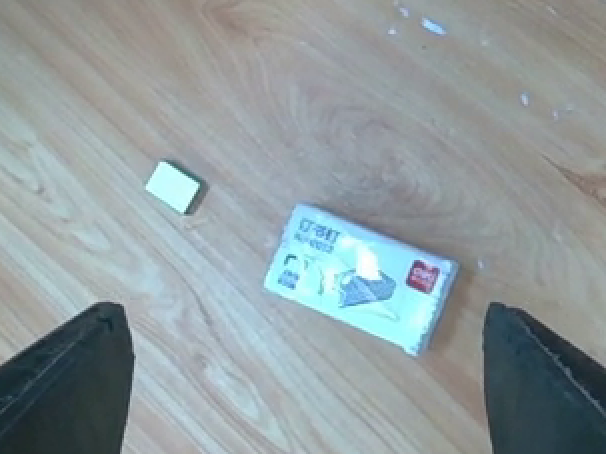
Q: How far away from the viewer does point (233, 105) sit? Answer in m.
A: around 0.298 m
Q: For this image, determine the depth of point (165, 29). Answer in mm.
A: around 306 mm
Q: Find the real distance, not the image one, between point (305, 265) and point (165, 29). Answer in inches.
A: around 4.1 in
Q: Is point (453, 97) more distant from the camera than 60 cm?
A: no
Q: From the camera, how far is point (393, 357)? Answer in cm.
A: around 28.0 cm
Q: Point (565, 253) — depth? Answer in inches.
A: around 10.5 in
